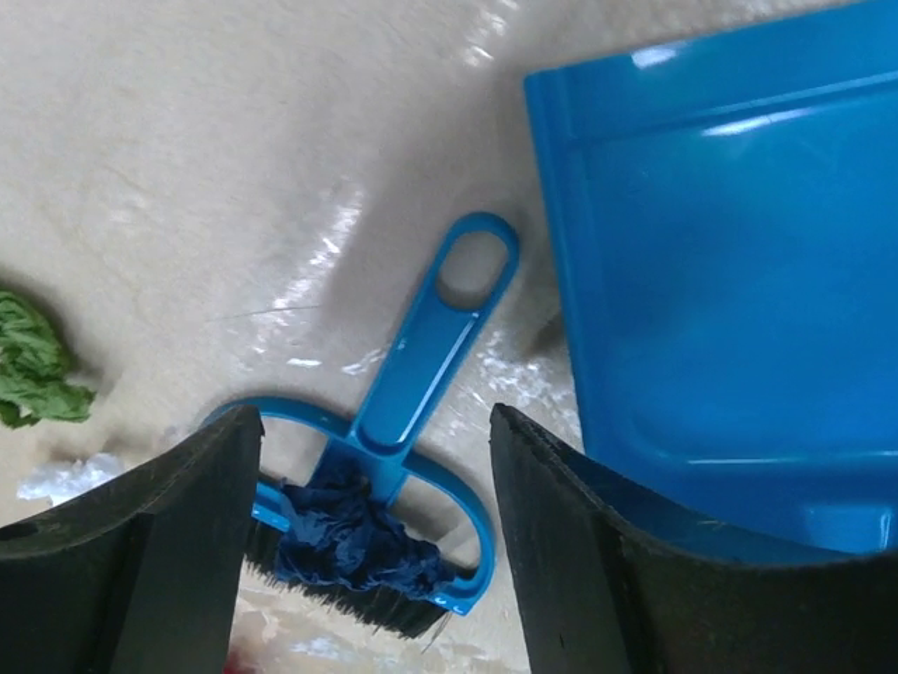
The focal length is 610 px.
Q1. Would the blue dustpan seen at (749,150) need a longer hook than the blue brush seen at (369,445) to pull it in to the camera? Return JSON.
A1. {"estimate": "no"}

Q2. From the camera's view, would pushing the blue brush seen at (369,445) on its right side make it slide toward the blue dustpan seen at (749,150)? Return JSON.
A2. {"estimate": "no"}

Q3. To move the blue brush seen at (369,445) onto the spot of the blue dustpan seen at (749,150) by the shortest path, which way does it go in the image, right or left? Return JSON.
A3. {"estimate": "right"}

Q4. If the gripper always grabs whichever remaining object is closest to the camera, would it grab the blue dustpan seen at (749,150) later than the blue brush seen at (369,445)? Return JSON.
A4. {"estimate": "no"}

